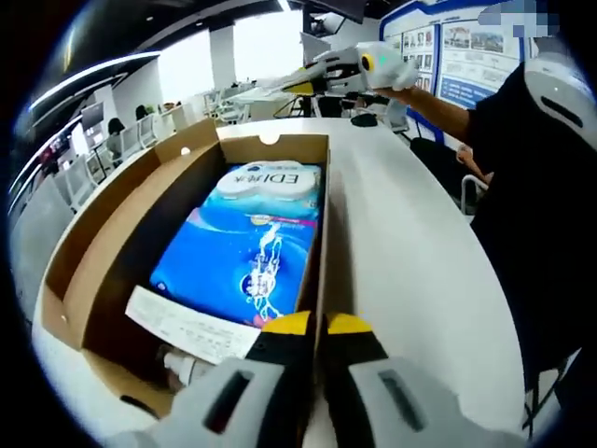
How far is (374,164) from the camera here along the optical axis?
14.12 inches

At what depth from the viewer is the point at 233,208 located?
174mm

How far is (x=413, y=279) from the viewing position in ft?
0.598

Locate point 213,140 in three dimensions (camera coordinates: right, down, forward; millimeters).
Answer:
(-150, -135, 255)

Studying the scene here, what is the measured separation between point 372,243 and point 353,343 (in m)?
0.158

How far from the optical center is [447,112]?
0.286 meters

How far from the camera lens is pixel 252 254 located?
0.135 meters

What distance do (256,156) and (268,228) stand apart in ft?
0.482

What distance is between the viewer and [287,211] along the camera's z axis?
173mm

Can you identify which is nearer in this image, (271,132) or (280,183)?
(280,183)

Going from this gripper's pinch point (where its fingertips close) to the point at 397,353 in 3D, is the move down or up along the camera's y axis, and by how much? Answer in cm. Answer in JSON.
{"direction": "down", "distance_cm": 5.6}

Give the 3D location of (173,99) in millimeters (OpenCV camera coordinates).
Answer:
(-3121, -2911, 2901)

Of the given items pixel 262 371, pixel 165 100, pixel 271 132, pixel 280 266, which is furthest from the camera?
pixel 165 100

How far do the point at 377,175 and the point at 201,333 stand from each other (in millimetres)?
338

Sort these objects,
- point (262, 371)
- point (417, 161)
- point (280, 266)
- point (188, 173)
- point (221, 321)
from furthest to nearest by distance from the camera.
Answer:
point (417, 161) → point (188, 173) → point (280, 266) → point (221, 321) → point (262, 371)

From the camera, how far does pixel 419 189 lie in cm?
29.9

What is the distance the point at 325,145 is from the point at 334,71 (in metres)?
0.130

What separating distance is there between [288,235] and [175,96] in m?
5.026

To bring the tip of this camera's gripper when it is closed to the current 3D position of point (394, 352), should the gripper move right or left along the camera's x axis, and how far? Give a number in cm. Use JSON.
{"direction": "right", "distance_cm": 7.3}

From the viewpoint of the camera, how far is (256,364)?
0.058 metres

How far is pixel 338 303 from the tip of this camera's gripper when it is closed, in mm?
56

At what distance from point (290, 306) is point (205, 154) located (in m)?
0.220

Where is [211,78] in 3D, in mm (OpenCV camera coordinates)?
(-2115, -3164, 2874)

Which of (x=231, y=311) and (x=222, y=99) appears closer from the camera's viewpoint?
(x=231, y=311)

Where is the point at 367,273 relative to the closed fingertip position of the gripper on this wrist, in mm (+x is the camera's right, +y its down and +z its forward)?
(60, -5, 68)

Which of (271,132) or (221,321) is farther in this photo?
(271,132)

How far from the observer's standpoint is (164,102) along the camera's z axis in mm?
2838
